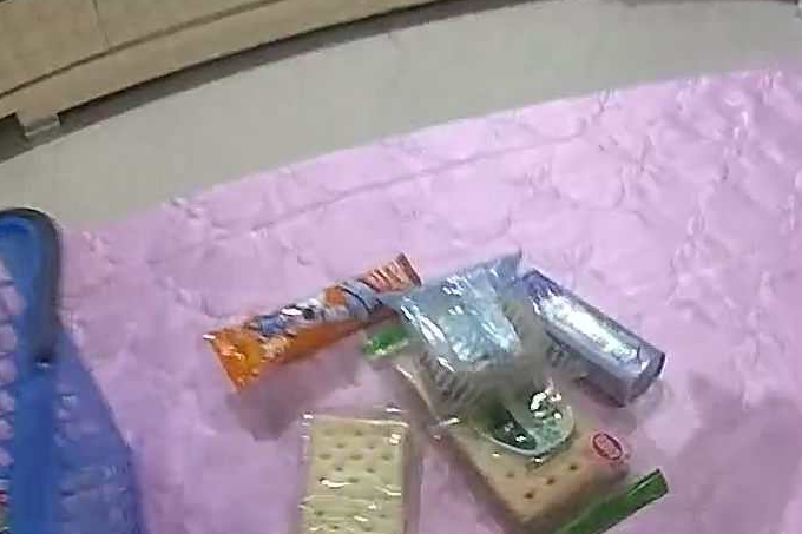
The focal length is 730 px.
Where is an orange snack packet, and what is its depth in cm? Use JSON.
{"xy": [344, 308], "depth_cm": 32.7}
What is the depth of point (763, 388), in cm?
31.9
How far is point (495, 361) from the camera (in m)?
0.293
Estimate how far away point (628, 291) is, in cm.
36.1
